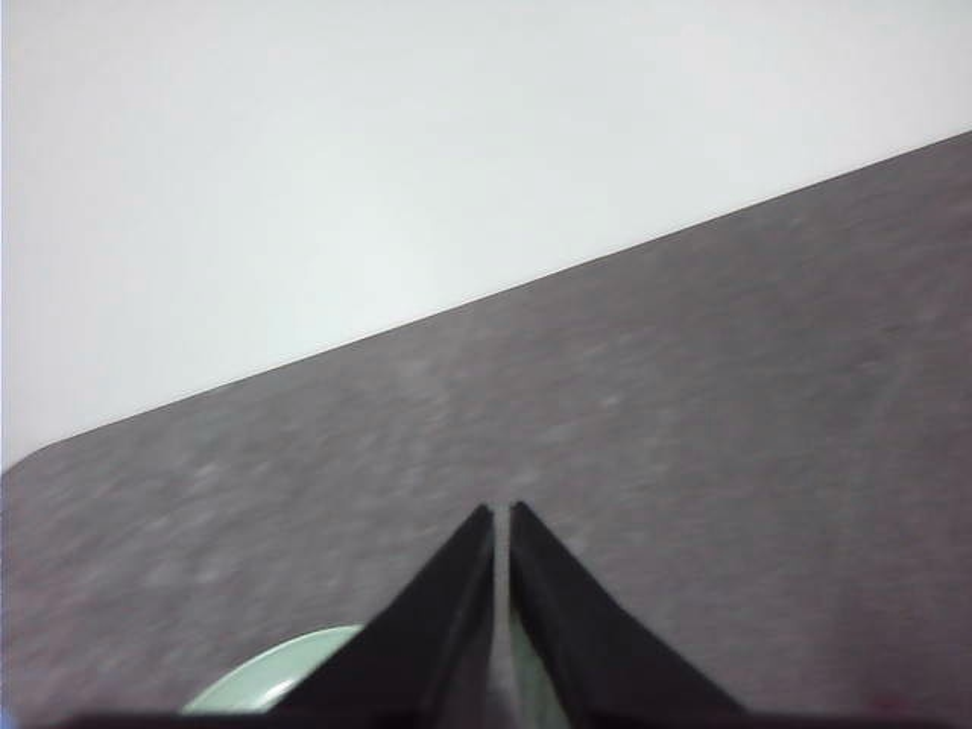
Give the distance from the end effector fingertips to the green plate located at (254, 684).
A. 16.3 centimeters
B. 59.7 centimeters
C. 8.5 centimeters
D. 31.2 centimeters
Answer: D.
